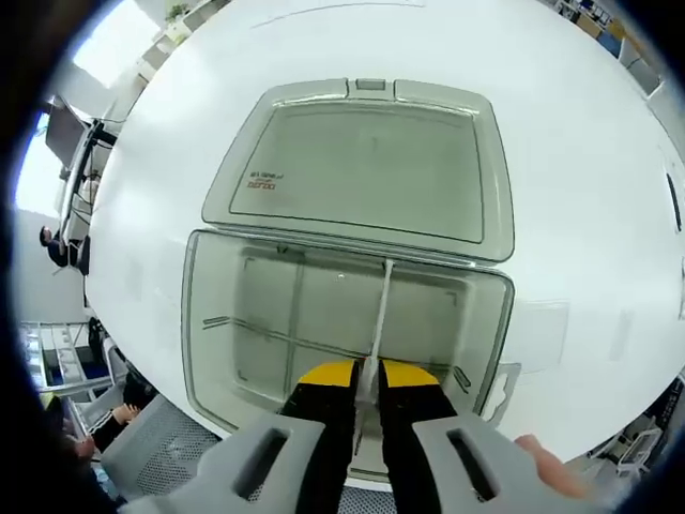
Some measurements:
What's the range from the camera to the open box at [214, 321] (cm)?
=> I'd estimate 12 centimetres.
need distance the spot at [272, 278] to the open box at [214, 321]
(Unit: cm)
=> About 5 centimetres apart.
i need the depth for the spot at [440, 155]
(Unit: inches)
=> 4 inches or so.
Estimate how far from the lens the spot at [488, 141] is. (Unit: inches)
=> I'd estimate 4 inches.
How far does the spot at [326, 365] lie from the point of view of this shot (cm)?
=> 9 centimetres or so.
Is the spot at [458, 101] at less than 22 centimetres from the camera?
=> yes
